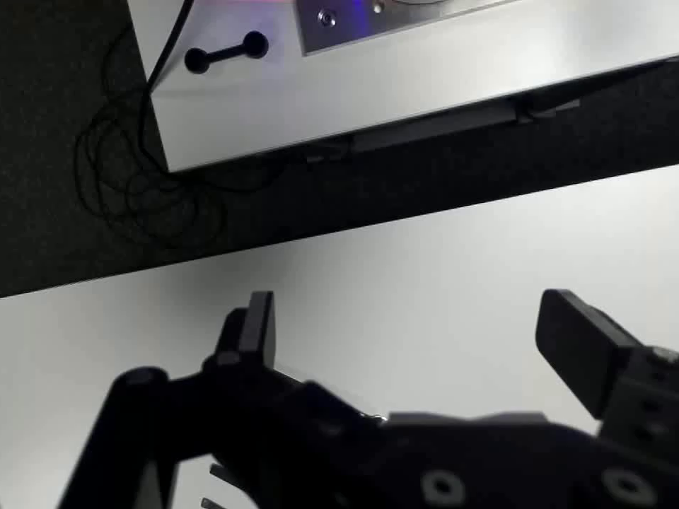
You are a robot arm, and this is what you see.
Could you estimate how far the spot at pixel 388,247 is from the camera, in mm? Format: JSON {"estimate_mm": 514}
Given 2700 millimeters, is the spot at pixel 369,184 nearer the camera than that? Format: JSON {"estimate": true}
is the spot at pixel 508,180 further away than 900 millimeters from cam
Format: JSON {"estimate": true}
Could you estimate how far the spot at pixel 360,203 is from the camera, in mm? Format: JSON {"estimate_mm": 1259}
